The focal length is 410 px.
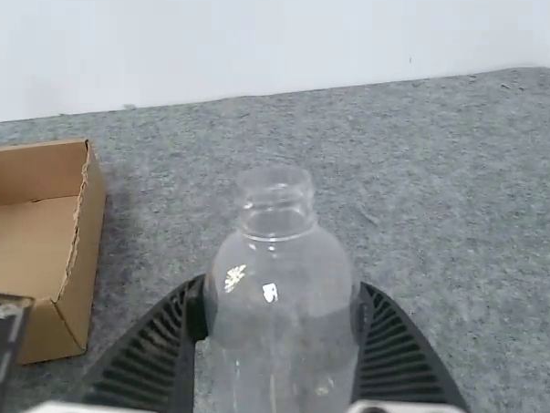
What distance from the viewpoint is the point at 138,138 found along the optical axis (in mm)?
387

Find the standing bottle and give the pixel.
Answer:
(279,261)

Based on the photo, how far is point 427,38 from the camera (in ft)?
1.458

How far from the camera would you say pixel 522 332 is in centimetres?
24.4

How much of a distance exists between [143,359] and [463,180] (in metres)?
0.317

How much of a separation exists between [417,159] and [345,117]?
88 mm

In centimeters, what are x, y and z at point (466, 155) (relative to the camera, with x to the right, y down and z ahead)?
(17.1, -4.6, 36.7)

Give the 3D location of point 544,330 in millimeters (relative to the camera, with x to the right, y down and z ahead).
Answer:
(161, 74, 245)

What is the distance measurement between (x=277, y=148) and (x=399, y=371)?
0.301 metres

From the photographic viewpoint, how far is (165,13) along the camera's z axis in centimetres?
38.7

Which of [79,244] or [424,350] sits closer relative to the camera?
[424,350]

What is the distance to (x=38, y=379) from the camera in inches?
9.04

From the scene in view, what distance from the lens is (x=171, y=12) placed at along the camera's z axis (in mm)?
387

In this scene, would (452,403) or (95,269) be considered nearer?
(452,403)

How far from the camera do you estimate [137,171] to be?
1.153 ft

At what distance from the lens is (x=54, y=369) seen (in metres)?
0.234

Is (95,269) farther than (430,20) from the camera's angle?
No

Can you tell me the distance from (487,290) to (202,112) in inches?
11.83
